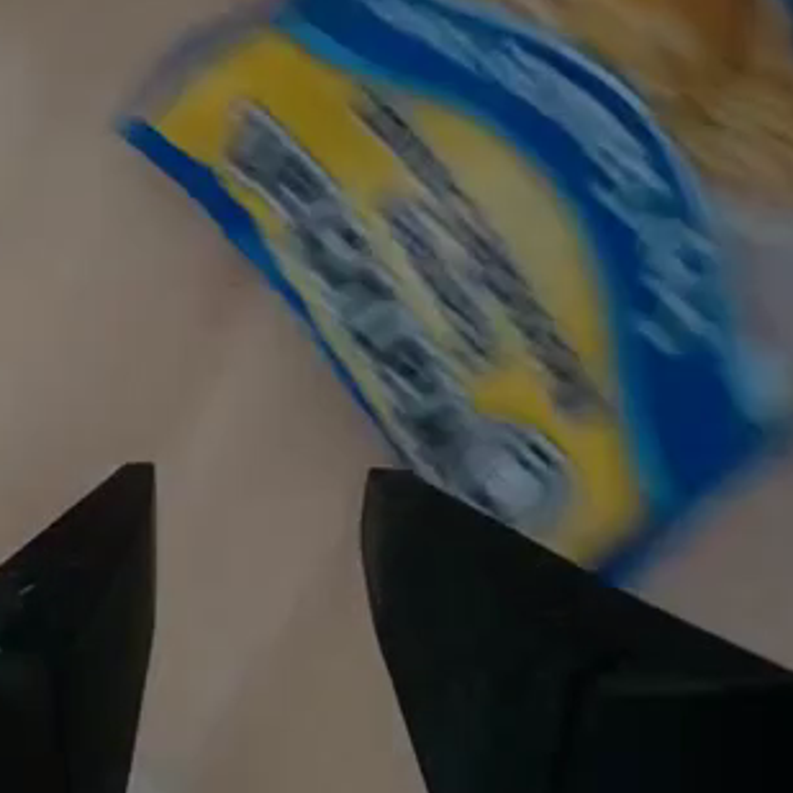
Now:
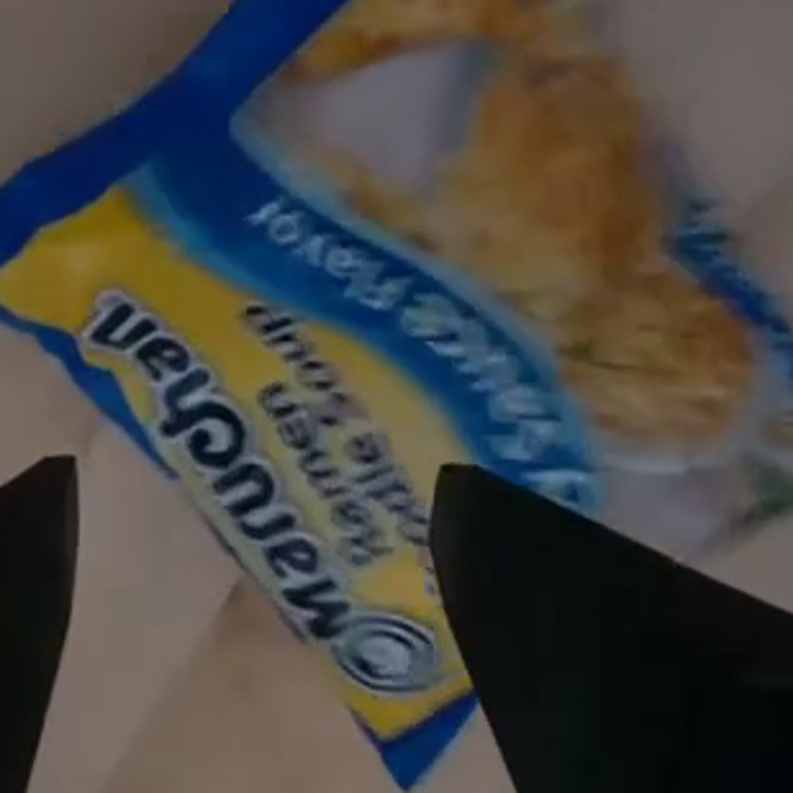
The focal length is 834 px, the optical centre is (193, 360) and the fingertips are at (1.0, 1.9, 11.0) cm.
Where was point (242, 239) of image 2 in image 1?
[352, 25]
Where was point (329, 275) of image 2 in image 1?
[435, 48]
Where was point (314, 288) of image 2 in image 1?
[420, 63]
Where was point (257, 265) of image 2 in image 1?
[366, 47]
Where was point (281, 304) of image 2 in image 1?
[390, 86]
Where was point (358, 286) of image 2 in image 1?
[462, 55]
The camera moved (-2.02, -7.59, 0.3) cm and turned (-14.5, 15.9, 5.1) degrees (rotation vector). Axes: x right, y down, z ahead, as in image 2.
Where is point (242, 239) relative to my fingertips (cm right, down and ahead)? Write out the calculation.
In image 1: (352, 25)
Lens distortion: small
Without the rotation = (352, 25) rotated by (14.5, -15.9, -5.1) degrees = (79, -254)
Shift in y = -254 - 239 = -493 px
Pixels from centre = -254 - 360 = -614 px
Depth = (focal length * move down - pixels from centre * move ahead) / shift = (834 * (-7.59) - (-614) * 0.3) / (-493) = (-6330.06 - (-184.2)) / (-493) = -6145.86 / (-493) = 12.5 cm
Right of the camera = (x - centre x) * depth / focal length = (242 - 193) * 12.5 / 834 = 0.7 cm
Down from the camera = (y - centre y) * depth / focal length = (239 - 360) * 12.5 / 834 = -1.8 cm
From the fingertips = (right, down, depth) - fingertips = (0.7, -1.8, 12.5) - (1.0, 1.9, 11.0) = (-0.3, -3.7, 1.5) cm
Would the fingertips close on that exact spot? no
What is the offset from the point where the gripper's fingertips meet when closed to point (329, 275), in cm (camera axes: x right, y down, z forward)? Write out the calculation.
In image 1: (435, 48)
Lens distortion: small
Without the rotation = (435, 48) rotated by (14.5, -15.9, -5.1) degrees = (172, -219)
Shift in y = -219 - 275 = -494 px
Pixels from centre = -219 - 360 = -579 px
Depth = (focal length * move down - pixels from centre * move ahead) / shift = (834 * (-7.59) - (-579) * 0.3) / (-494) = (-6330.06 - (-173.7)) / (-494) = -6156.36 / (-494) = 12.5 cm
Right of the camera = (x - centre x) * depth / focal length = (329 - 193) * 12.5 / 834 = 2.0 cm
Down from the camera = (y - centre y) * depth / focal length = (275 - 360) * 12.5 / 834 = -1.3 cm
From the fingertips = (right, down, depth) - fingertips = (2.0, -1.3, 12.5) - (1.0, 1.9, 11.0) = (1.0, -3.2, 1.5) cm
Would the fingertips close on that exact spot? no
